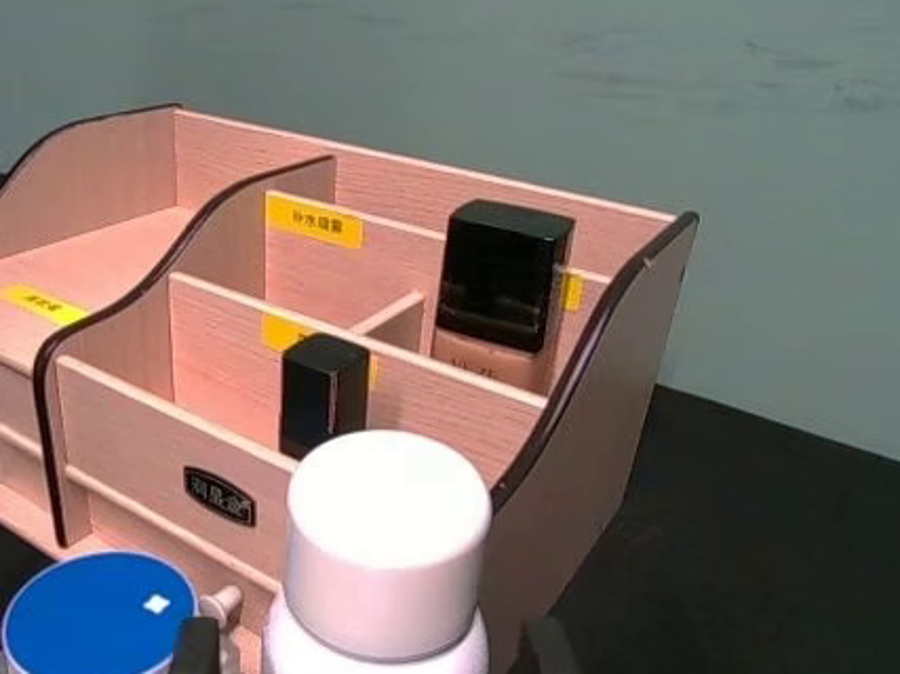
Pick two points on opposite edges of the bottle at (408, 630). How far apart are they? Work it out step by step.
Physical span ≈ 3.7 cm
Endpoints: (267, 627), (486, 632)
Apparent span = √((486 − 267)² + (632 − 627)²) = 219 px
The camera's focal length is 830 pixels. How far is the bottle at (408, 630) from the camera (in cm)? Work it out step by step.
Distance = focal length × physical span ÷ apparent span = 830 × 3.7 ÷ 219 = 14.0 cm
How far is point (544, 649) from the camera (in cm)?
15.0
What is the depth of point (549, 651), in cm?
14.9
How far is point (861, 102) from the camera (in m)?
0.388
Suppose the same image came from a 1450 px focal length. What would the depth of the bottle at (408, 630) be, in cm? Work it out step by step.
Distance = focal length × physical span ÷ apparent span = 1450 × 3.7 ÷ 219 = 24.5 cm
